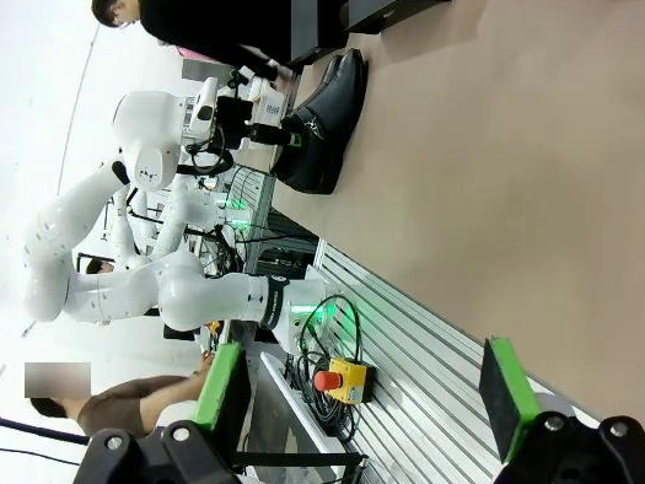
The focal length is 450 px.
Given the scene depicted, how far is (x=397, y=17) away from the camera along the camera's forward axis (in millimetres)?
647

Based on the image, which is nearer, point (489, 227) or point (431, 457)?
point (489, 227)

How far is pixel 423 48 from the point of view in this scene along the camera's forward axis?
0.57m

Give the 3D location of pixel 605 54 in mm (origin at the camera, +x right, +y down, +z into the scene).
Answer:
(227, -152, 287)

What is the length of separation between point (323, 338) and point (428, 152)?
0.62 metres

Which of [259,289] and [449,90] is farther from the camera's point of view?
[259,289]

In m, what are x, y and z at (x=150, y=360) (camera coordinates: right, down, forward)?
(-1.827, 1.252, 4.375)

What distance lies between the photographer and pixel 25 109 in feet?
15.05

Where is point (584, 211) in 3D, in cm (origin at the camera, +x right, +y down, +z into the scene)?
(19.9, -2.2, 29.8)

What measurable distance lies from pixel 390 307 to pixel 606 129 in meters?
0.57

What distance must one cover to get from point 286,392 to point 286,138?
64.1 centimetres

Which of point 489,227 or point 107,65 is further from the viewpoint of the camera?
point 107,65

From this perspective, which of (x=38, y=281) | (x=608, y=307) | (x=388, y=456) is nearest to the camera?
(x=608, y=307)

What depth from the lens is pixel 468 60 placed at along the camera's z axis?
469 millimetres

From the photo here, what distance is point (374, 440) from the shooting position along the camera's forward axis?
77.0cm

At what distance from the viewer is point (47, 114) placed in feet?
15.43

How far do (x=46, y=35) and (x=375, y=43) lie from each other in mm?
5776

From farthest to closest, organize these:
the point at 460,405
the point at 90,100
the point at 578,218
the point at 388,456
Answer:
the point at 90,100 → the point at 388,456 → the point at 460,405 → the point at 578,218

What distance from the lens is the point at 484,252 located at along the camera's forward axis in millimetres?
402

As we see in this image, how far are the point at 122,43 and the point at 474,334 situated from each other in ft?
19.32

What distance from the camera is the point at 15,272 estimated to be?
4723 millimetres

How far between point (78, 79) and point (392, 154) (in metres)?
5.60

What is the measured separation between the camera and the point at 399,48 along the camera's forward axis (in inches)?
25.36
